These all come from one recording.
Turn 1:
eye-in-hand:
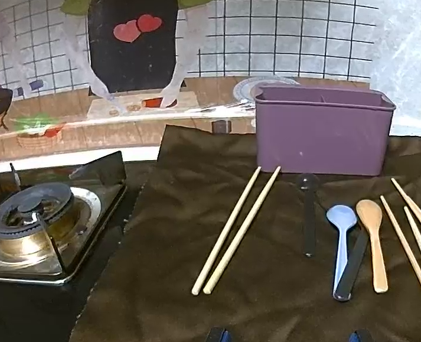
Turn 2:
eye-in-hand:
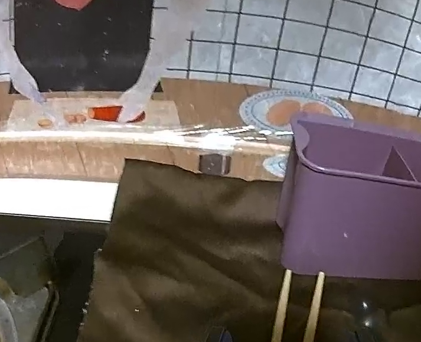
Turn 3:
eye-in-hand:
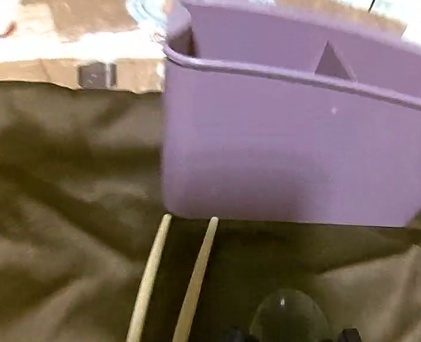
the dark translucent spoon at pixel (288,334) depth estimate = 4.4 inches.
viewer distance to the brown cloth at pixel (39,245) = 7.0 inches.
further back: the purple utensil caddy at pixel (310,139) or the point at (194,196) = The point at (194,196).
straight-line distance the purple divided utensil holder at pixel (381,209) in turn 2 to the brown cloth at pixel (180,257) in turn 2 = 6.2 inches.
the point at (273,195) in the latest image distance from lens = 7.9 inches.
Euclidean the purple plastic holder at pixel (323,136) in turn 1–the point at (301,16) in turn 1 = 8.5 inches.
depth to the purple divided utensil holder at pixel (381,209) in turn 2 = 9.5 inches.
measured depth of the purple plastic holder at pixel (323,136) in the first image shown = 18.4 inches.
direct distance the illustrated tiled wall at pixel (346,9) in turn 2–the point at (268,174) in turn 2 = 7.4 inches.
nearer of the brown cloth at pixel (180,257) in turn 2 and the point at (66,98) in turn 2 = The brown cloth at pixel (180,257) in turn 2.
